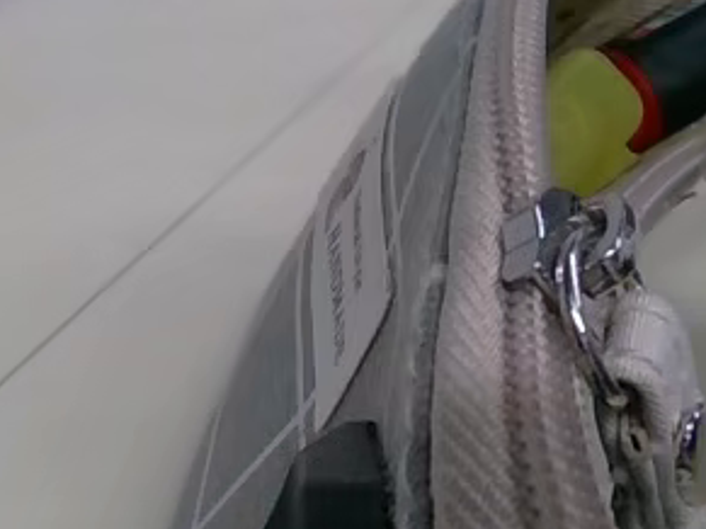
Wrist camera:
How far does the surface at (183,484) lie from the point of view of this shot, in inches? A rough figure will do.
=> 8 inches
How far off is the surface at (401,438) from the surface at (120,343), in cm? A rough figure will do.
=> 19 centimeters
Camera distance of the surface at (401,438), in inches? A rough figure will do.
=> 3 inches
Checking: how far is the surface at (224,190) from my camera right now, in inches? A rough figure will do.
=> 13 inches
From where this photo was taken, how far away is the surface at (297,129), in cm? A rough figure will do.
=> 35 centimeters
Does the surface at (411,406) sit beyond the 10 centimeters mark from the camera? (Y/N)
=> N
